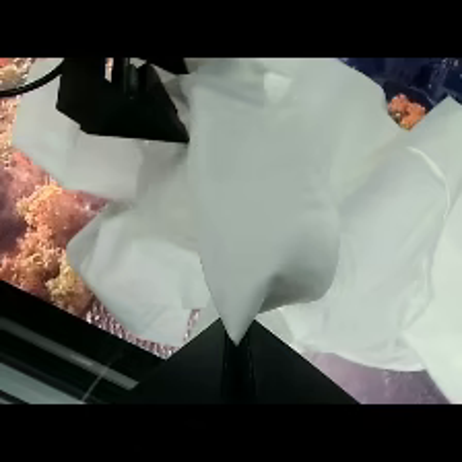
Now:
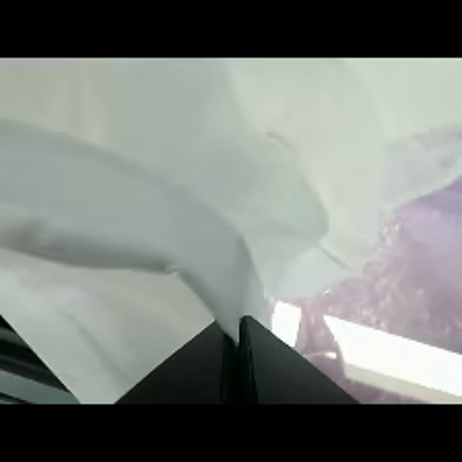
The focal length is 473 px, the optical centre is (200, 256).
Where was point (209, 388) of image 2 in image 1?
on the gripper
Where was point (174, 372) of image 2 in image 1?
on the gripper
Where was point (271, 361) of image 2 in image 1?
on the gripper
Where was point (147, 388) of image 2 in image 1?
on the gripper
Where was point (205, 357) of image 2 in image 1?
on the gripper
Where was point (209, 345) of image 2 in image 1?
on the gripper
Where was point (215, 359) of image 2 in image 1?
on the gripper
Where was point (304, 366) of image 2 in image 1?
on the gripper
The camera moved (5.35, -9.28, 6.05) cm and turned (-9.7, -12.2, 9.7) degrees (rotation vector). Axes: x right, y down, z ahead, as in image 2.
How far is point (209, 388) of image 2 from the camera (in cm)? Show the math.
In image 1: it moves with the camera, so can't triangulate
Depth by eye: about 11.1 cm
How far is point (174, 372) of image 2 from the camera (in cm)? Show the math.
In image 1: it moves with the camera, so can't triangulate
Depth by eye: about 11.9 cm
